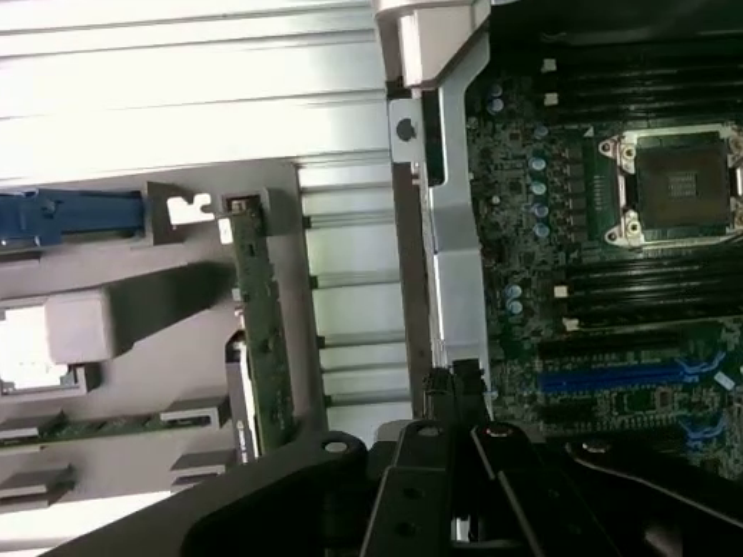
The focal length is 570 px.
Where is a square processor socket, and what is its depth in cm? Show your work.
Position in the image: (685, 185)
Edge pixels: (637, 188), (729, 182)
Span in pixels = √((729 - 637)² + (188 - 182)²) = 92 px
True span ≈ 5.9 cm
Distance = focal length × true span / span in pixels = 570 × 5.9 / 92 = 36.6 cm
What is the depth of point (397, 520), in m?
0.08
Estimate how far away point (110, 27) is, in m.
0.37
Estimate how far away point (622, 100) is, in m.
0.35
